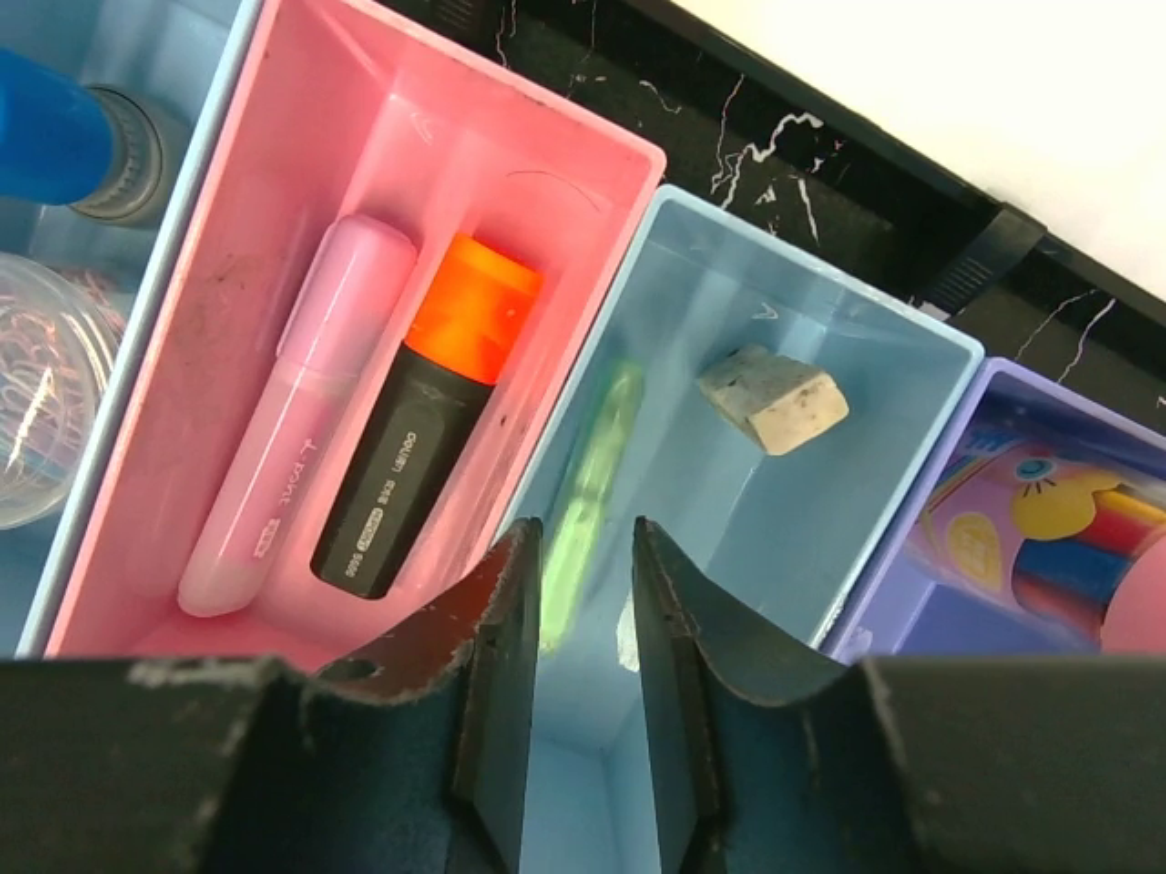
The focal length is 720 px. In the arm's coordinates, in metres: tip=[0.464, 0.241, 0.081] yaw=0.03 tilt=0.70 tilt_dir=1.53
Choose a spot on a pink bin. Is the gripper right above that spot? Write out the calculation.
Pink bin: pixel (361, 113)
Spot straight below the gripper: (571, 473)
Gap right in the picture ≈ -0.051 m
Gap up in the picture ≈ 0.096 m
Picture right, in the arm's axes = (cos(yaw), sin(yaw)) = (cos(0.03), sin(0.03)) = (1.000, 0.030)
Picture up, in the arm's axes = (-sin(yaw), cos(yaw)) = (-0.030, 1.000)
Move = gap right × picture right + gap up × picture up = -0.051 × (1.000, 0.030) + 0.096 × (-0.030, 1.000) = (-0.054, 0.094) m
Target = tip + move = (0.464, 0.241) + (-0.054, 0.094) = (0.410, 0.335) m
Length of the move = √((-0.054)² + 0.094²) = 0.108 m
Lined up (within 0.02 m)? 0.108 ≥ 0.02, so no
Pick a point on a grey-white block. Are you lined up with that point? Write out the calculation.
Grey-white block: pixel (778, 399)
Spot straight below the gripper: (571, 473)
Gap right in the picture ≈ 0.044 m
Gap up in the picture ≈ 0.027 m
Picture right, in the arm's axes = (cos(yaw), sin(yaw)) = (cos(0.03), sin(0.03)) = (1.000, 0.030)
Picture up, in the arm's axes = (-sin(yaw), cos(yaw)) = (-0.030, 1.000)
Move = gap right × picture right + gap up × picture up = 0.044 × (1.000, 0.030) + 0.027 × (-0.030, 1.000) = (0.043, 0.028) m
Target = tip + move = (0.464, 0.241) + (0.043, 0.028) = (0.507, 0.269) m
Length of the move = √(0.043² + 0.028²) = 0.051 m
Lined up (within 0.02 m)? 0.051 ≥ 0.02, so no
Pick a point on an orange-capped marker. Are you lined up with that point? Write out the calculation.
Orange-capped marker: pixel (480, 299)
Spot straight below the gripper: (571, 473)
Gap right in the picture ≈ -0.024 m
Gap up in the picture ≈ 0.050 m
Picture right, in the arm's axes = (cos(yaw), sin(yaw)) = (cos(0.03), sin(0.03)) = (1.000, 0.030)
Picture up, in the arm's axes = (-sin(yaw), cos(yaw)) = (-0.030, 1.000)
Move = gap right × picture right + gap up × picture up = -0.024 × (1.000, 0.030) + 0.050 × (-0.030, 1.000) = (-0.026, 0.049) m
Target = tip + move = (0.464, 0.241) + (-0.026, 0.049) = (0.438, 0.290) m
Length of the move = √((-0.026)² + 0.049²) = 0.055 m
Lined up (within 0.02 m)? 0.055 ≥ 0.02, so no
